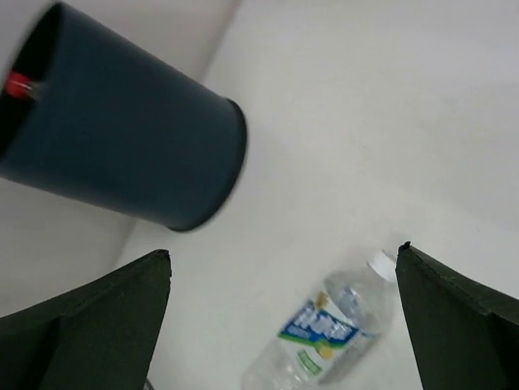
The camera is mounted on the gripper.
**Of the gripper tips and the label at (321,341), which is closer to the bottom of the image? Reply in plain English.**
The label at (321,341) is closer to the bottom edge than the gripper tips.

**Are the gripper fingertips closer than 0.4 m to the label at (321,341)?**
Yes

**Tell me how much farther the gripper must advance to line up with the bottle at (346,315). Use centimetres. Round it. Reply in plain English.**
The fingertips would draw level with the bottle at (346,315) after a forward move of 6 cm.

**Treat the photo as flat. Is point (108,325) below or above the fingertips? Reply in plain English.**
Point (108,325) appears below the fingertips in the photo.

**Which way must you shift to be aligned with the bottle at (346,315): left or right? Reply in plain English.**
The side of the gripper that the bottle at (346,315) is on is the right.

